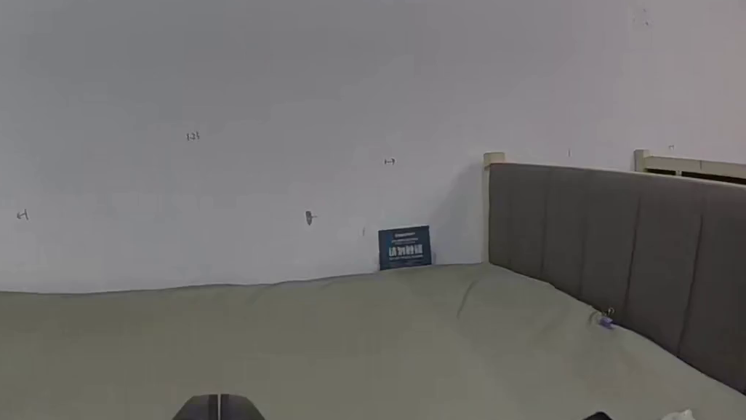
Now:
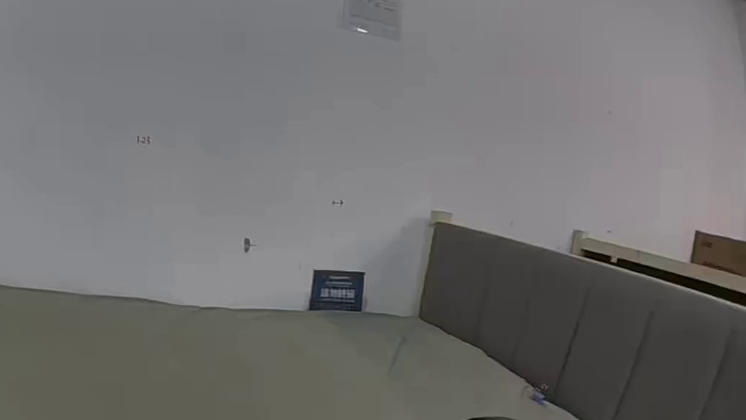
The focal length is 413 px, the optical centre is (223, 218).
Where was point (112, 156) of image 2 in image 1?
[167, 157]
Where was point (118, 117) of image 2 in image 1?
[165, 120]
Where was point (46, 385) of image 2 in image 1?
[131, 369]
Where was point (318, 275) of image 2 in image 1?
[383, 235]
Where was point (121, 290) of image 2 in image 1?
[197, 280]
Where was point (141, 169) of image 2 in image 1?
[196, 164]
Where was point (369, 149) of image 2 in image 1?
[410, 104]
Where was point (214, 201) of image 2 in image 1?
[269, 181]
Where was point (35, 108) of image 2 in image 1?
[87, 127]
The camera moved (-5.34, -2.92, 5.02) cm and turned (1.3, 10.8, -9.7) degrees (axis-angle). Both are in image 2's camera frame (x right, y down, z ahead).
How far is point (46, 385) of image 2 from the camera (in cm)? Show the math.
Same point in image 1: (131, 369)
Lens distortion: too large to triangulate
Depth by eye ≈ 63.1 cm
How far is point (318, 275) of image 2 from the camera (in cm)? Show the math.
Same point in image 1: (383, 235)
Lens distortion: too large to triangulate
Depth by eye ≈ 127.9 cm
